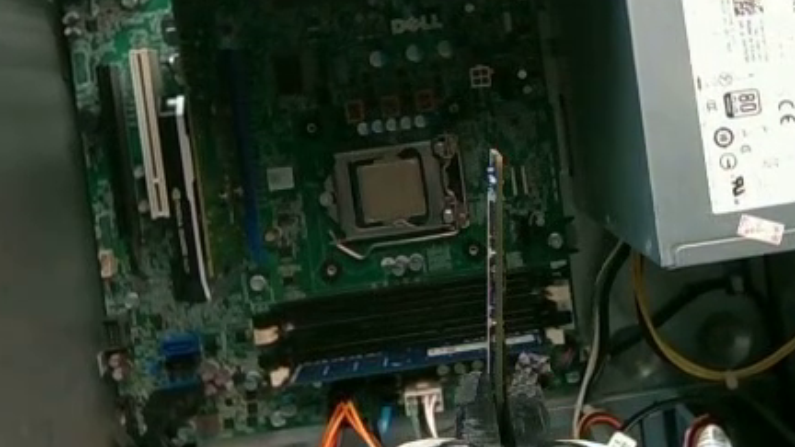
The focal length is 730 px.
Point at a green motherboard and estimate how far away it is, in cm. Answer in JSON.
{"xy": [304, 168], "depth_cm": 38.0}
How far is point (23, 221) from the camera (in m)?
0.322
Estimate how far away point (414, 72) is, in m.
0.380
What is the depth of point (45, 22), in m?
0.365
